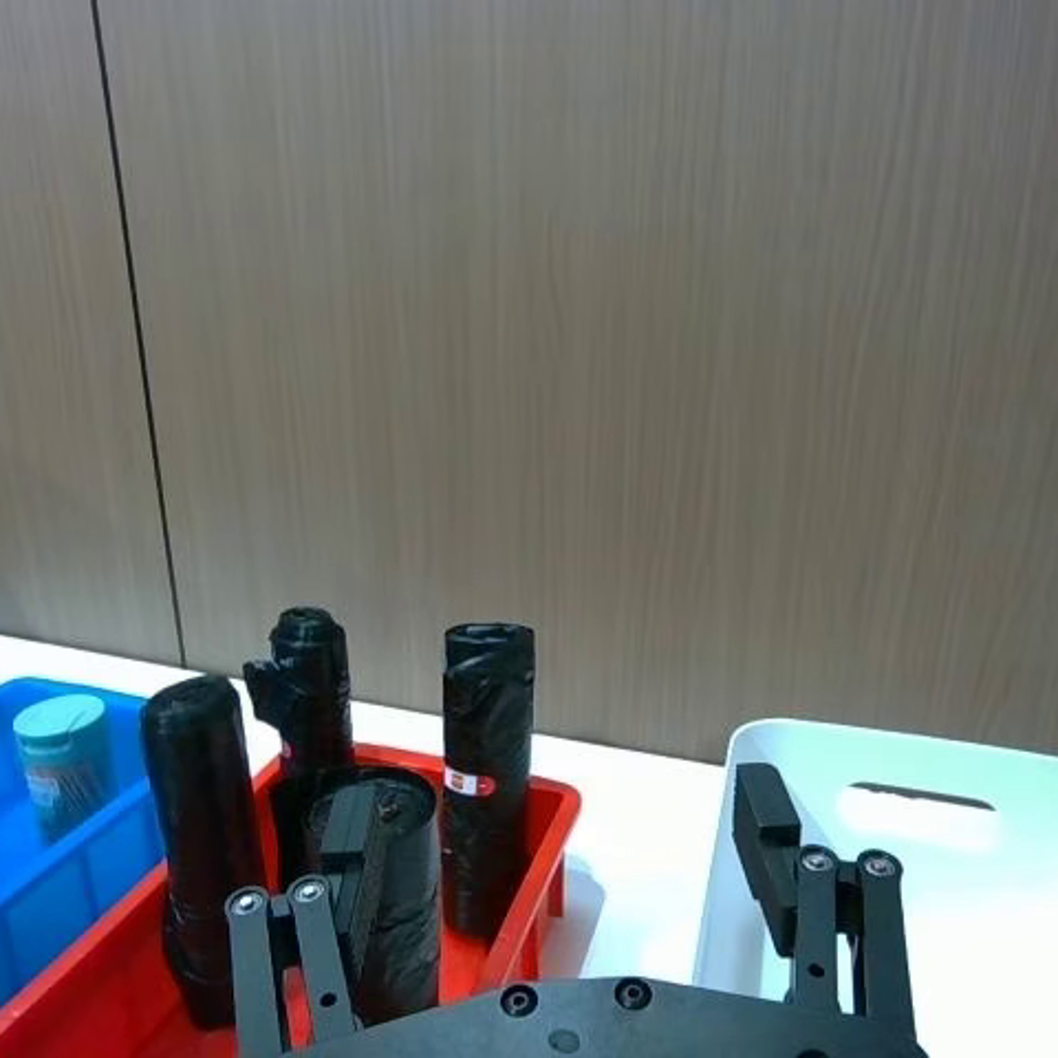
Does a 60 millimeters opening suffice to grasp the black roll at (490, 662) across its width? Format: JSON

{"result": true}

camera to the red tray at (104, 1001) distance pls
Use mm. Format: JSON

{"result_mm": 361}

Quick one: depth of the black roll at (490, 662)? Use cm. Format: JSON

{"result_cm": 41.7}

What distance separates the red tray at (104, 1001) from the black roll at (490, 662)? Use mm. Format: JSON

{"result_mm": 216}

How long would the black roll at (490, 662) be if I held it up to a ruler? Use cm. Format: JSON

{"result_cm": 16.2}

